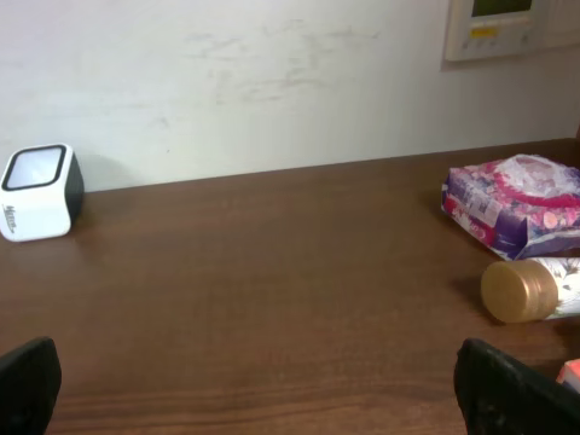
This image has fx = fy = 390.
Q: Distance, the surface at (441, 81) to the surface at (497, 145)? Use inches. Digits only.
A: 6.3
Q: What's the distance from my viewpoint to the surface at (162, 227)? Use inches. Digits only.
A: 19.6
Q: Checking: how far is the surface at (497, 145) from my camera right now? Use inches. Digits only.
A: 27.3
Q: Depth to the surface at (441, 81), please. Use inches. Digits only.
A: 24.6
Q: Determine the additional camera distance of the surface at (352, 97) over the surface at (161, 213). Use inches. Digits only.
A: 3.3
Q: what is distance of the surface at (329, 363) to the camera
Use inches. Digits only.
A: 12.0
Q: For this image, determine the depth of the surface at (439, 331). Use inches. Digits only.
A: 13.0
